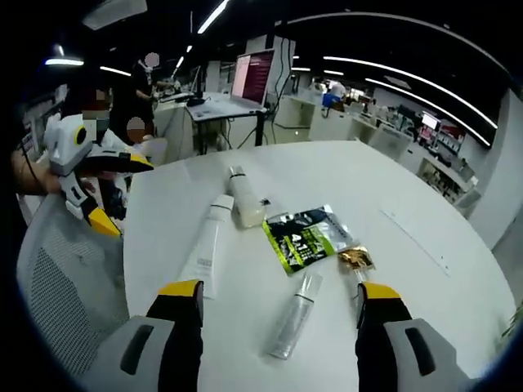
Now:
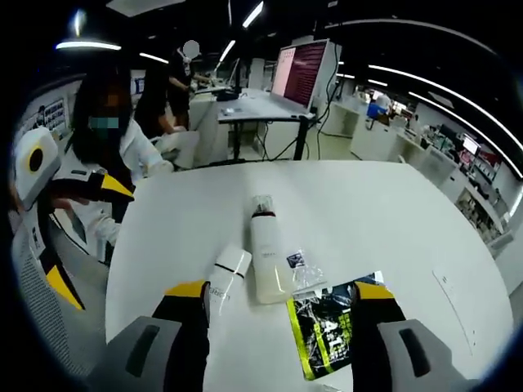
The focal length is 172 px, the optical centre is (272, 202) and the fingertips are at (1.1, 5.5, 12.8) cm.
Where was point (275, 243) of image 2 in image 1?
[251, 189]
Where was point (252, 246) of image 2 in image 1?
[234, 194]
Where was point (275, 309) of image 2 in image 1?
[255, 230]
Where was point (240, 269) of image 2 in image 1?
[228, 205]
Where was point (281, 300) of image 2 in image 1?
[259, 223]
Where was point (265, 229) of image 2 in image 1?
[241, 182]
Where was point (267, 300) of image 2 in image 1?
[249, 224]
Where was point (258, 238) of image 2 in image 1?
[238, 187]
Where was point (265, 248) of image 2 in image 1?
[244, 191]
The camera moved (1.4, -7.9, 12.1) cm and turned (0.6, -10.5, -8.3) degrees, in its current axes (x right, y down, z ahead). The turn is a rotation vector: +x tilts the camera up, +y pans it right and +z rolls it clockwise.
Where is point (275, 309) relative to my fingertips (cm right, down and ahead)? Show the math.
Match in image 1: (255, 230)
Lens distortion: too large to triangulate
Depth ~ 18.2 cm
Right of the camera ~ 0.4 cm
Down from the camera ~ 13.2 cm
From the fingertips = (right, down, depth) - fingertips = (0.4, 13.2, 18.2) - (1.1, 5.5, 12.8) = (-0.7, 7.7, 5.4) cm
Would the fingertips close on that exact spot? no
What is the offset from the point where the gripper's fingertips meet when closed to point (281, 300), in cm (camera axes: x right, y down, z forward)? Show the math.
Match in image 1: (259, 223)
Lens distortion: too large to triangulate
Depth ~ 17.9 cm
Right of the camera ~ 1.1 cm
Down from the camera ~ 11.5 cm
From the fingertips = (right, down, depth) - fingertips = (1.1, 11.5, 17.9) - (1.1, 5.5, 12.8) = (0.0, 6.0, 5.1) cm
Would the fingertips close on that exact spot? no
